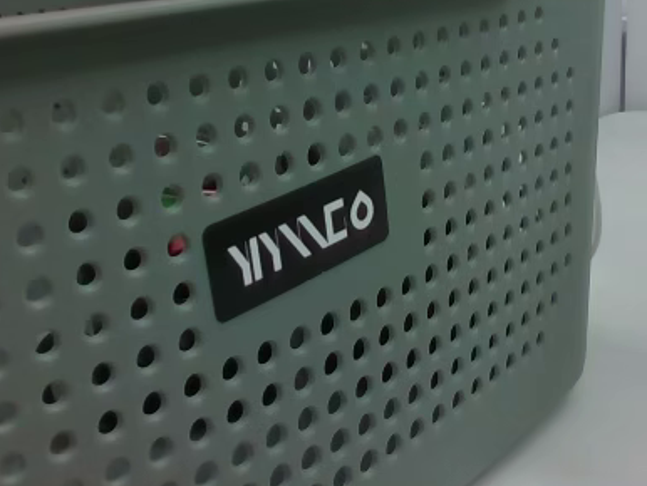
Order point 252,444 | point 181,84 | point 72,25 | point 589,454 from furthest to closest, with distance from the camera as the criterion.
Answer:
point 589,454 > point 252,444 > point 181,84 > point 72,25

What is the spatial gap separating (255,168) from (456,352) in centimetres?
9.8

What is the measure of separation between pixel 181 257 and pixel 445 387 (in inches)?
4.19

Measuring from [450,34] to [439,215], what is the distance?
0.047 m

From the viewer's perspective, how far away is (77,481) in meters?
0.198

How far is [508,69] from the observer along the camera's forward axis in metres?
0.285

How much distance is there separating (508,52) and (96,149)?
139 mm

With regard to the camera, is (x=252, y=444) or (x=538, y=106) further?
(x=538, y=106)

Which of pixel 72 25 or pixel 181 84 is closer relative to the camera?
pixel 72 25

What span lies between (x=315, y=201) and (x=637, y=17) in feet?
2.259

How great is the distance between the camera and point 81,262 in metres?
0.189

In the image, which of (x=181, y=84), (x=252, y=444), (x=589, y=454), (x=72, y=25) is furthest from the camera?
(x=589, y=454)

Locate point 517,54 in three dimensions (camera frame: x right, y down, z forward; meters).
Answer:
(0.055, -0.053, 0.287)

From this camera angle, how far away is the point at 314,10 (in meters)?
0.215

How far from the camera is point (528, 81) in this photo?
0.295m

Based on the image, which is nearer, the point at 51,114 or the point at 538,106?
the point at 51,114

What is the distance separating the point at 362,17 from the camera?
0.761ft

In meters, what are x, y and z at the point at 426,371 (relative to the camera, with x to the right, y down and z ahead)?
(0.028, 0.034, 0.275)

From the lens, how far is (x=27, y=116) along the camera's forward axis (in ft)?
0.579

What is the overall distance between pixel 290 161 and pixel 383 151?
0.032 m

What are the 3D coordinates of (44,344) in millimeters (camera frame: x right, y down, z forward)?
(-51, 19, 187)

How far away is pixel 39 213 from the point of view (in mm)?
182

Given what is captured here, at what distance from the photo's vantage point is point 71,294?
189 millimetres
